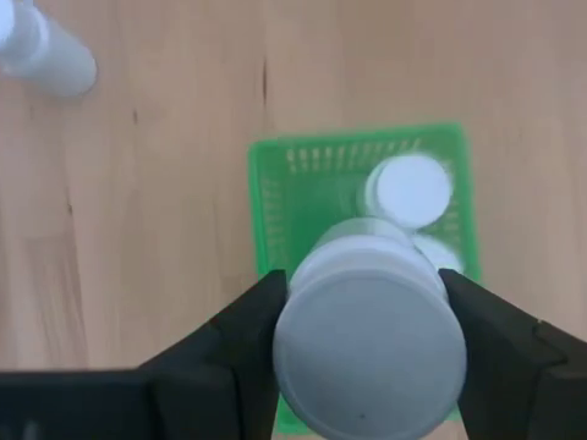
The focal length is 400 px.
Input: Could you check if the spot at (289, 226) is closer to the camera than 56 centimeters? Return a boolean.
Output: true
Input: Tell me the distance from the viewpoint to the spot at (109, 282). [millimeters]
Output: 261
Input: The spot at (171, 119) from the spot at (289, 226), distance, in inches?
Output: 4.0
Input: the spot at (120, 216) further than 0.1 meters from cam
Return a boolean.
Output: true
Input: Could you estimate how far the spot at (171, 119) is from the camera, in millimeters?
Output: 259
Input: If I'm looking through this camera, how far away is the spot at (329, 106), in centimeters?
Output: 25.6
